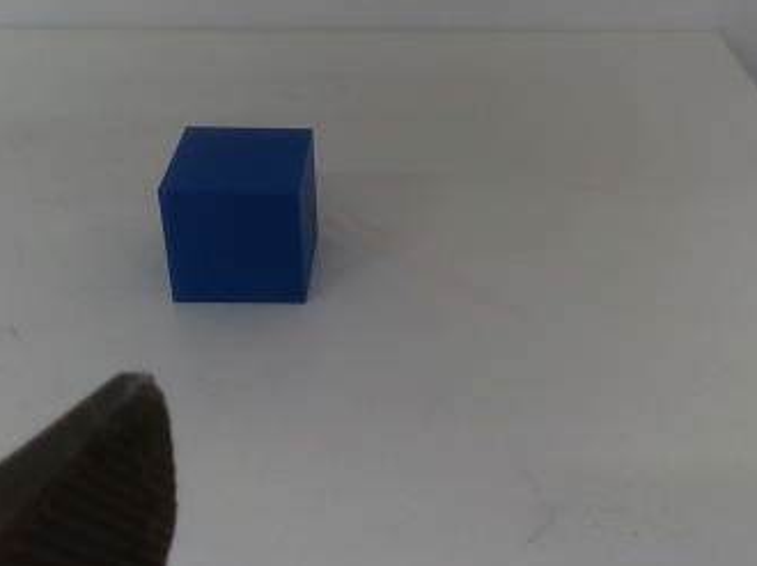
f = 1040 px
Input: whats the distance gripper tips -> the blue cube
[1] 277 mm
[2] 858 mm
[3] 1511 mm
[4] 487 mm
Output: [1] 277 mm
